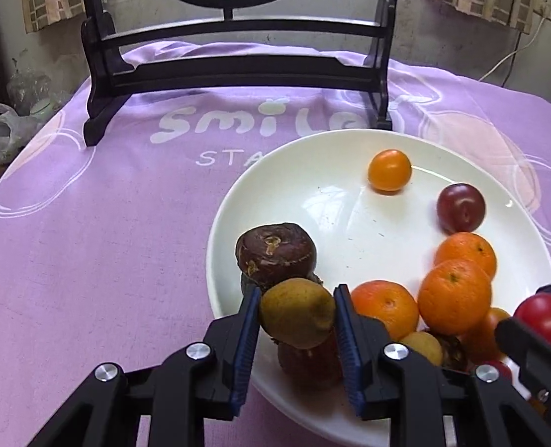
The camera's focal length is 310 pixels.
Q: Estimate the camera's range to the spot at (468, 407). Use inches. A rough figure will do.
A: 2 in
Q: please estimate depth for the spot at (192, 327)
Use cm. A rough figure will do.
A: 18 cm
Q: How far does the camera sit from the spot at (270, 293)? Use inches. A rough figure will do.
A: 4 in
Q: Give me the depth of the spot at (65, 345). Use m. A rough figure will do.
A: 0.17 m
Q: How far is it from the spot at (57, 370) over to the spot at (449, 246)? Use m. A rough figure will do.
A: 0.28 m
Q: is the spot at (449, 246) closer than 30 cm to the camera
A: Yes
